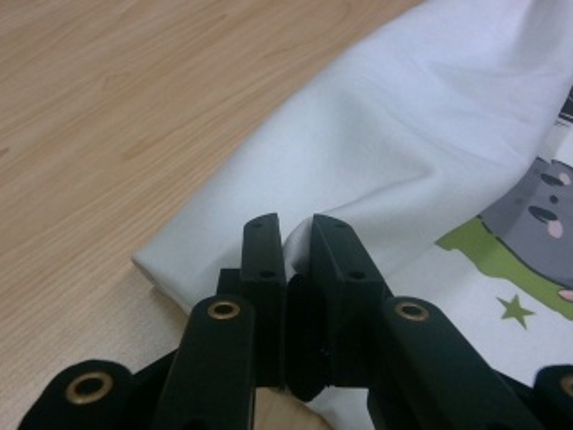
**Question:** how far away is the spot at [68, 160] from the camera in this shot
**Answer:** About 19.0 centimetres.

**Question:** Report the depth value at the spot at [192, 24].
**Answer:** About 27.3 centimetres.

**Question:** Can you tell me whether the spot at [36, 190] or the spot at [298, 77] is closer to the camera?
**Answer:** The spot at [36, 190].

